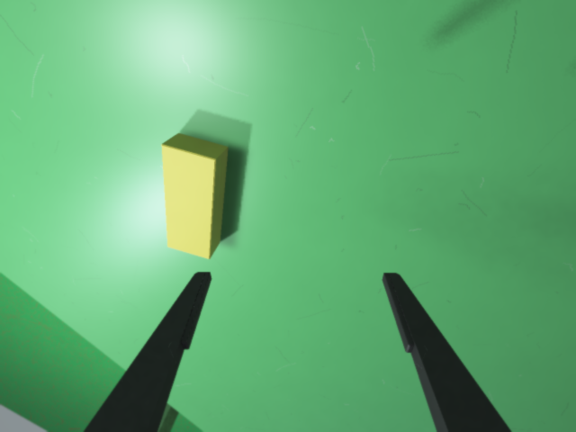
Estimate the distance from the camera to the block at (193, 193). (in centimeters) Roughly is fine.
~22 cm
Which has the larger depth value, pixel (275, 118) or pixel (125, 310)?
Pixel (125, 310)
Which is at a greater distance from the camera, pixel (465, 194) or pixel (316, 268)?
Pixel (316, 268)
